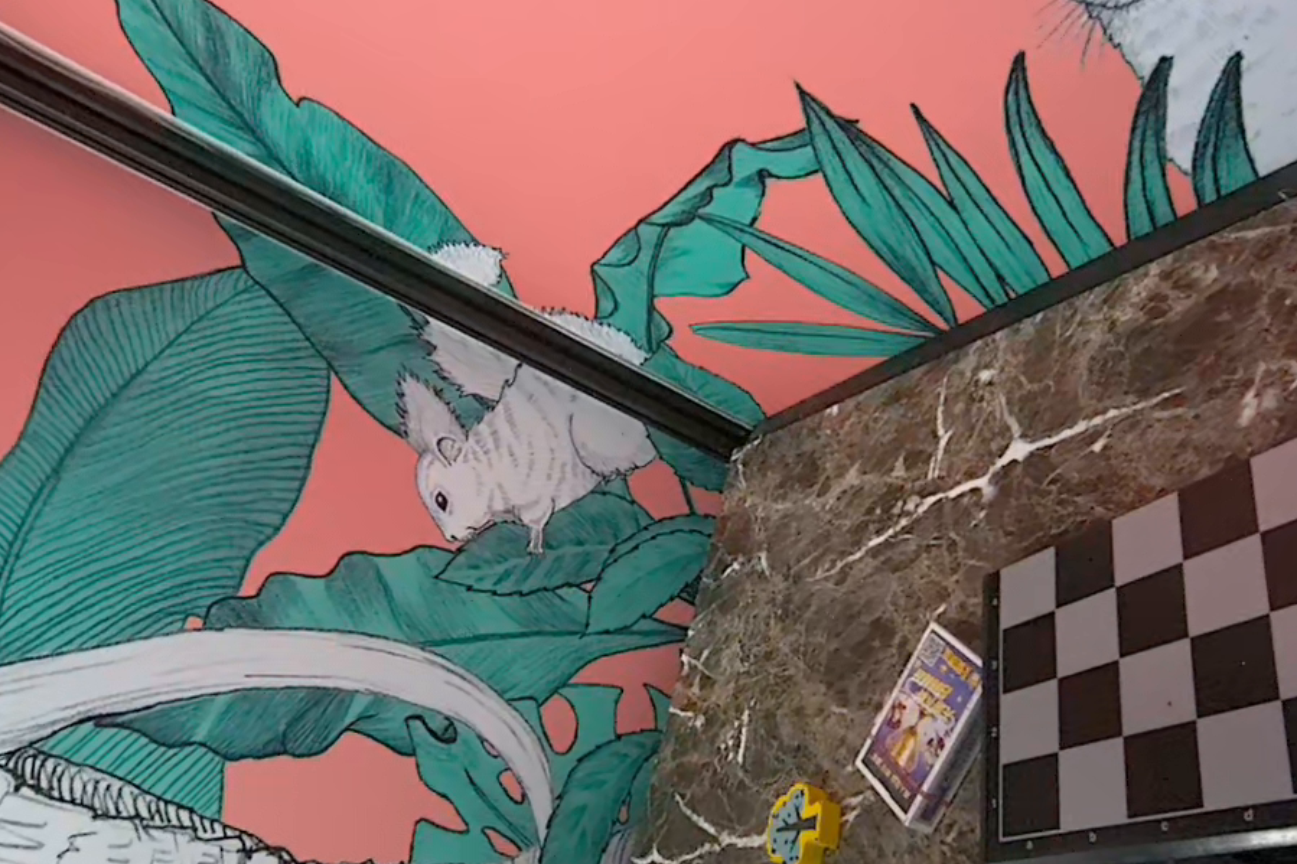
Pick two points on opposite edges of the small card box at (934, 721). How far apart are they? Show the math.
True span ≈ 9.0 cm
Opposite edges: (887, 804), (975, 650)
Apparent span = √((975 − 887)² + (804 − 650)²) = 177 px
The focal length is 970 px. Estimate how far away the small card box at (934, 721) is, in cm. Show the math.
Distance from the camera = focal length × true span ÷ apparent span = 970 × 9.0 ÷ 177 = 49.3 cm
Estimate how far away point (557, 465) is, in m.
0.864
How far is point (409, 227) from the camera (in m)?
0.777
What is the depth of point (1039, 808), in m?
0.418
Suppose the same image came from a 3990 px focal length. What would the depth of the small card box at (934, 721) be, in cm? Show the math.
Distance from the camera = focal length × true span ÷ apparent span = 3990 × 9.0 ÷ 177 = 202.9 cm
